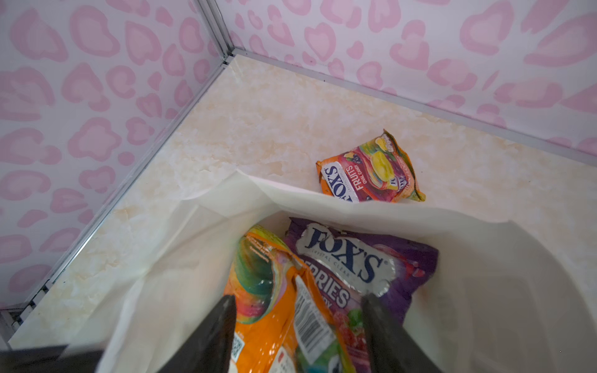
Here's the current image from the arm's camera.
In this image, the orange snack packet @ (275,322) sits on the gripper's left.
